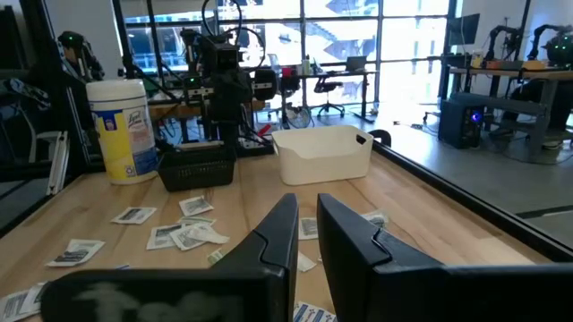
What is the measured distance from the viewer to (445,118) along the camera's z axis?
313.8 centimetres

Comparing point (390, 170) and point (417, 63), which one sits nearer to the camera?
point (390, 170)

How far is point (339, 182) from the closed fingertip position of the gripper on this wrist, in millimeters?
478

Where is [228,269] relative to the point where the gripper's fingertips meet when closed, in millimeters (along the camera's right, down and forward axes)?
(-21, 2, -54)

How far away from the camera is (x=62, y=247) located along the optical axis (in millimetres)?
408

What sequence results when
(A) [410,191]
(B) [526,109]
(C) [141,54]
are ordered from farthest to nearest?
1. (C) [141,54]
2. (B) [526,109]
3. (A) [410,191]

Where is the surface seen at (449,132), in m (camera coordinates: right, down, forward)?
(1.740, -0.288, 3.074)

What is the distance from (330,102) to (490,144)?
190.1 cm

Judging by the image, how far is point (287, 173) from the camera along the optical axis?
57.0cm

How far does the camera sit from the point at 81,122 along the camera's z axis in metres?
0.668

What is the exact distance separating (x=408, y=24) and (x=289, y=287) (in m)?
4.604

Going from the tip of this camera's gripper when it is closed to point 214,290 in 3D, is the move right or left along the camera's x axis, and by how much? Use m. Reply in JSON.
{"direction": "left", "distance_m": 0.019}

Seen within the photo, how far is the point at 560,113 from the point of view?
2.748 meters

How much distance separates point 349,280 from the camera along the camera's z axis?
74mm

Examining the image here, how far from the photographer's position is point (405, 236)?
1.306 feet

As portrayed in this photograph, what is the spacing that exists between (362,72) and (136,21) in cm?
273.6

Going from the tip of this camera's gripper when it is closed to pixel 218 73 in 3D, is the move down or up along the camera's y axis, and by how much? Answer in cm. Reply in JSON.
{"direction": "up", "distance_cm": 18.2}

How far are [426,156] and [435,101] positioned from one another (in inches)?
70.11

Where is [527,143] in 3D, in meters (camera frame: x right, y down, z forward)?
(2.574, -0.174, 3.069)

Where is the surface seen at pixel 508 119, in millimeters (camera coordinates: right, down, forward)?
(2351, -429, 3053)

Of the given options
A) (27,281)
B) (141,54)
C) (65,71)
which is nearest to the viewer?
(27,281)

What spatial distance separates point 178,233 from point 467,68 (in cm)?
305.7

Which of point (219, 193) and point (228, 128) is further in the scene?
point (228, 128)

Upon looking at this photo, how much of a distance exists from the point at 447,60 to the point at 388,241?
421.4cm

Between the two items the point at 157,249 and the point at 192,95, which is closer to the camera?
the point at 157,249

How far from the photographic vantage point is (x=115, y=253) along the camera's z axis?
0.392m

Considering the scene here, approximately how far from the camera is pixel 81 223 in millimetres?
470
